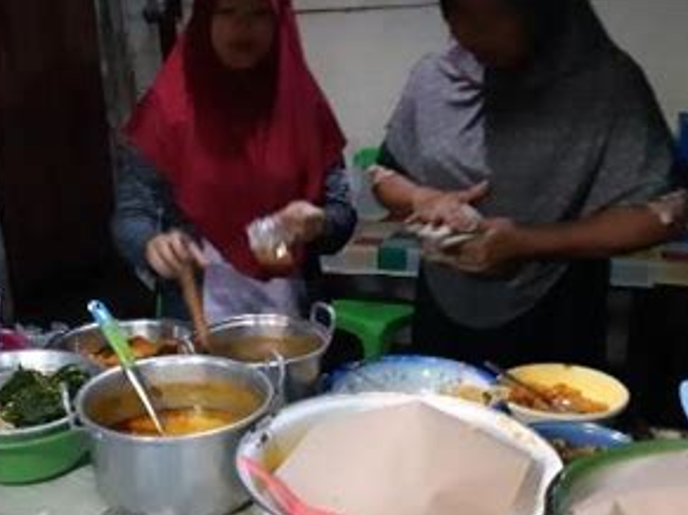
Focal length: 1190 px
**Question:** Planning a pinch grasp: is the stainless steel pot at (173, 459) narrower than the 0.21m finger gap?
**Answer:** no

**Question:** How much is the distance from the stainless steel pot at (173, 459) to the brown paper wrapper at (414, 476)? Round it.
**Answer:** 0.3m

